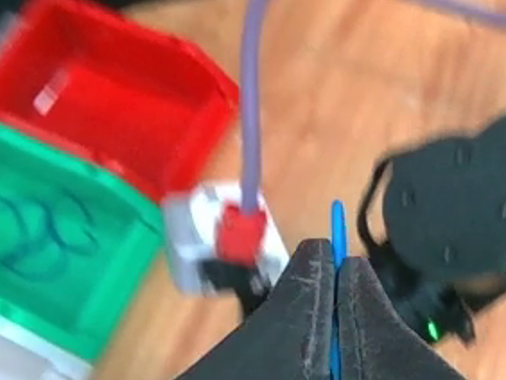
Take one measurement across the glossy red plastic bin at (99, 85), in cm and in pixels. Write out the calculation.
Physical size ≈ 18.2 cm
Opposite edges: (8, 40), (215, 142)
Size in the image = √((215 - 8)² + (142 - 40)²) = 231 px
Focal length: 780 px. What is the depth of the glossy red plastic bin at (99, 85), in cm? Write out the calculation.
Distance = focal length · physical size / size in the image = 780 · 18.2 / 231 = 61.5 cm
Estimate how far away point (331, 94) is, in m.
0.676
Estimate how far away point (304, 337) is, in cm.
9.6
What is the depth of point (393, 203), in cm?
29.9
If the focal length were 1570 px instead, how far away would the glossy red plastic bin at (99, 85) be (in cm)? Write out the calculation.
Distance = focal length · physical size / size in the image = 1570 · 18.2 / 231 = 123.7 cm
